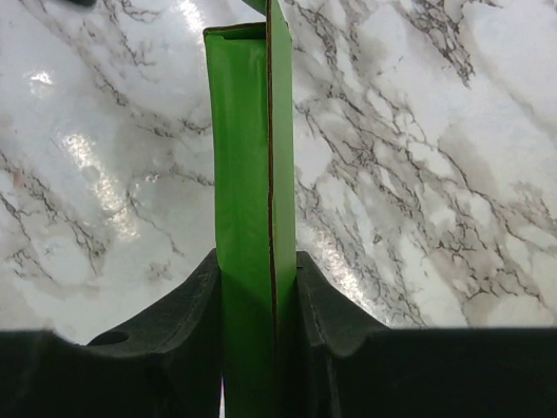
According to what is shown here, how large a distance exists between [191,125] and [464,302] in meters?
0.21

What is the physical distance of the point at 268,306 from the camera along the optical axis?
114 mm

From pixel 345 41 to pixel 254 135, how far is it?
18.4 centimetres

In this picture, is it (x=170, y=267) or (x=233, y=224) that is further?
(x=170, y=267)

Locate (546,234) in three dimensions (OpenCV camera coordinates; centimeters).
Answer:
(18.1, 1.7, 27.6)

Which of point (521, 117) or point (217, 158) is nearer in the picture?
point (217, 158)

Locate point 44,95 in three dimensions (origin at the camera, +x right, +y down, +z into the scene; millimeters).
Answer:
(-146, -71, 257)

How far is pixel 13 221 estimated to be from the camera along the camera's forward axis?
0.26 metres

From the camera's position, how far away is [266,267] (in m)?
0.11

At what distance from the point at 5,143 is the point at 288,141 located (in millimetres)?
219

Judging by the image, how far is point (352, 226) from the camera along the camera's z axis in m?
0.27

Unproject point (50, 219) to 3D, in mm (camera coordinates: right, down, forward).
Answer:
(-143, 6, 258)

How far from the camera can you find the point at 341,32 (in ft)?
0.87

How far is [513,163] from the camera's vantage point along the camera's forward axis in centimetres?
27.4

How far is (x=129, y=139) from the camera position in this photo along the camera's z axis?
0.26 m

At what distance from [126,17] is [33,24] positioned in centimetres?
5.8

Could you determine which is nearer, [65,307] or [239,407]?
[239,407]

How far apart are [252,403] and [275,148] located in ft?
0.23

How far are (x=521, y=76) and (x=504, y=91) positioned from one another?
0.62 inches

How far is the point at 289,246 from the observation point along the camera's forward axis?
121 mm

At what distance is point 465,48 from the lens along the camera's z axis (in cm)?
27.1
